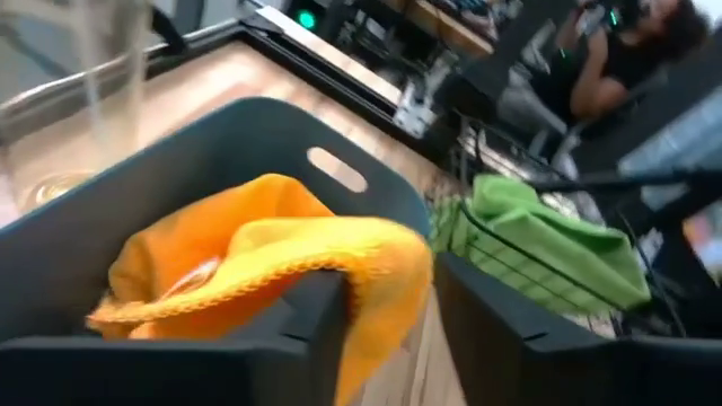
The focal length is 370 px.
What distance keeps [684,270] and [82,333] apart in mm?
865

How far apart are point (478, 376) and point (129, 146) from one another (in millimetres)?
287

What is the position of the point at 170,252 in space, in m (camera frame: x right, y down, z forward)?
(-0.123, 0.029, 0.231)

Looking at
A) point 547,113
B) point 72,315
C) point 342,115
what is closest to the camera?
point 72,315

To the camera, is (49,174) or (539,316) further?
(49,174)

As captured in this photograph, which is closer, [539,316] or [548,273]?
[539,316]

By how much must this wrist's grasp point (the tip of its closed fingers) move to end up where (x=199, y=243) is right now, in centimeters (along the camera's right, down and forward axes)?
(-11.9, 0.5, 13.2)

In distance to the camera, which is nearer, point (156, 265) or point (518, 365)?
point (518, 365)

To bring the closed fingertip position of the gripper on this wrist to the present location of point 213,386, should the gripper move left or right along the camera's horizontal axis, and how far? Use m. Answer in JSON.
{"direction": "left", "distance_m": 0.025}

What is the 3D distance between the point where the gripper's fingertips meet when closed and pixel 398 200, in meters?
0.220

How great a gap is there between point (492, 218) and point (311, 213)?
22.1 cm

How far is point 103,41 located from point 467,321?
0.226 metres

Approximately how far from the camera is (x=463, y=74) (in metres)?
0.525

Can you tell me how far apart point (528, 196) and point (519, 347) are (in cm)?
45.4

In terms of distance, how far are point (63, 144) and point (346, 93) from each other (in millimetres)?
394

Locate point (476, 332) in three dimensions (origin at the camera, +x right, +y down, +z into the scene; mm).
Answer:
(24, 27, 78)

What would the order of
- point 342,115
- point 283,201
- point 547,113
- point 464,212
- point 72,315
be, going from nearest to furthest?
point 72,315, point 283,201, point 464,212, point 342,115, point 547,113

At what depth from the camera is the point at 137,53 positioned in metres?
0.217

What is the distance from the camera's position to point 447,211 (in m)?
0.422

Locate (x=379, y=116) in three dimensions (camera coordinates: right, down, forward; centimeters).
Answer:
(2.7, -14.8, 60.4)

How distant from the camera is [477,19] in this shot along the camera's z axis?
152.3 cm

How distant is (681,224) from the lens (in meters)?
0.587

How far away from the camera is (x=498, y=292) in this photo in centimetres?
7.7

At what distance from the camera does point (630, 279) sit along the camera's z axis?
44.2 centimetres

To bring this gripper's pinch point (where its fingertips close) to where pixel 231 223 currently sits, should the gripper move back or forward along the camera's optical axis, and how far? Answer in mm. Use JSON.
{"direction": "forward", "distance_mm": 149}

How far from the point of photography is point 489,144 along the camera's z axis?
2.416 ft

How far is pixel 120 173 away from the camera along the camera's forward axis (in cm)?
20.2
